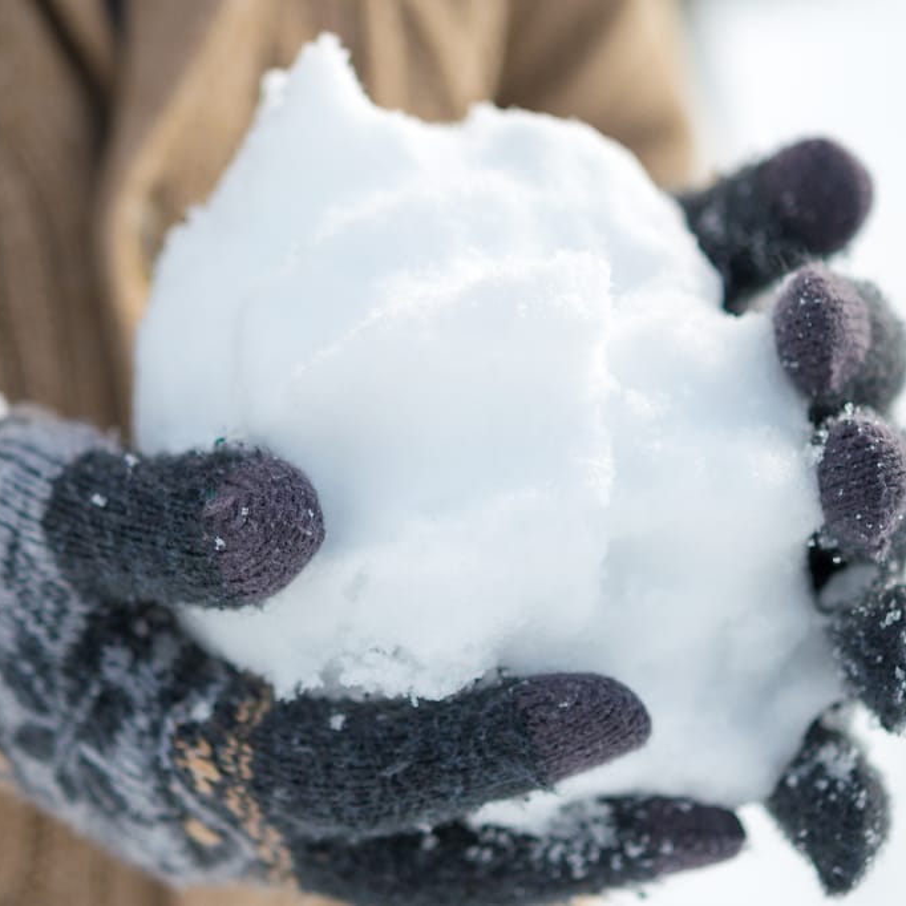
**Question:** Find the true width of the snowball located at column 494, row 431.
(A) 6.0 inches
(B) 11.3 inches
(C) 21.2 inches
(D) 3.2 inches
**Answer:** A

